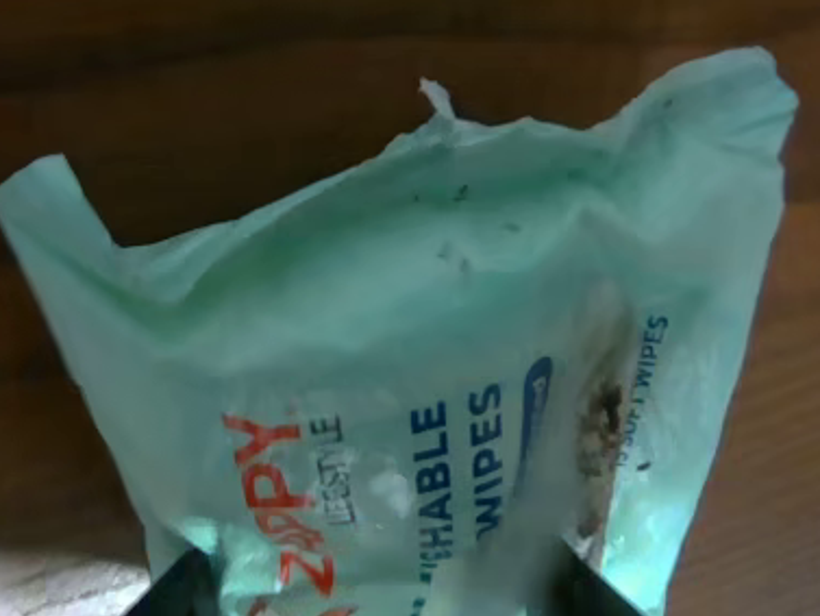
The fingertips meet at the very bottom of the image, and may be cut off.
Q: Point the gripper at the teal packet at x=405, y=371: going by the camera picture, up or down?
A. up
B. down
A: A
